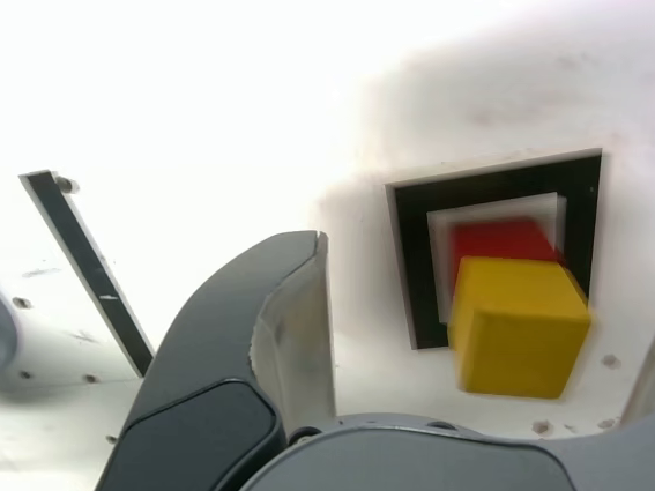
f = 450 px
**Question:** Which way, closer to the camera or farther from it, must the thin black strip be carried to arrive at the yellow cube located at x=518, y=326?
**Answer:** closer

**Question:** Is the red cube located at x=501, y=240 sitting left or right of the thin black strip in the photo?
**Answer:** right

**Question:** To place the yellow cube located at x=518, y=326 at the thin black strip, which direction across the image would it travel, left or right?
**Answer:** left

**Question:** Is the yellow cube located at x=518, y=326 too wide for a parallel gripper with a 0.1m stroke? (Y/N)
**Answer:** N.

**Question:** Vertical direction only, in the image: which way is the yellow cube located at x=518, y=326 from the red cube located at x=501, y=240, up or down?
**Answer:** down

